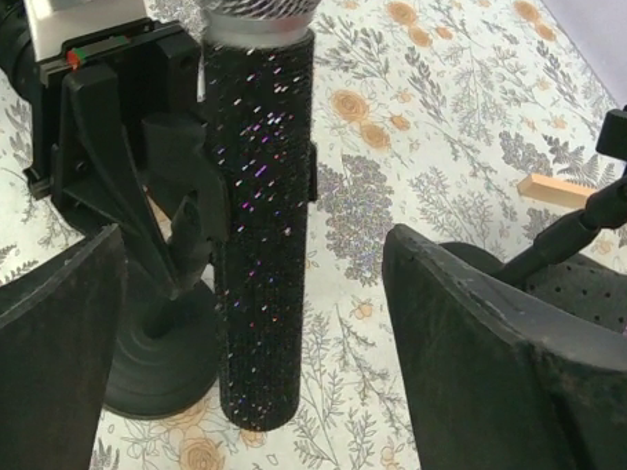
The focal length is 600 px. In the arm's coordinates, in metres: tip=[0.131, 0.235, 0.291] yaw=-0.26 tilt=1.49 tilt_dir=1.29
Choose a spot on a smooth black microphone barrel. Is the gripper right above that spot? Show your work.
Smooth black microphone barrel: pixel (257, 79)
Spot straight below the gripper: (146, 446)
Gap right in the picture ≈ 0.002 m
Gap up in the picture ≈ 0.059 m
Picture right, in the arm's axes = (cos(yaw), sin(yaw)) = (cos(-0.26), sin(-0.26)) = (0.966, -0.257)
Picture up, in the arm's axes = (-sin(yaw), cos(yaw)) = (0.257, 0.966)
Move = gap right · picture right + gap up · picture up = 0.002 · (0.966, -0.257) + 0.059 · (0.257, 0.966) = (0.017, 0.056) m
New position = tip + move = (0.131, 0.235) + (0.017, 0.056) = (0.148, 0.291) m
Length of the move = √(0.017² + 0.056²) = 0.059 m
Lined up (within 0.02 m)? 0.059 ≥ 0.02, so no
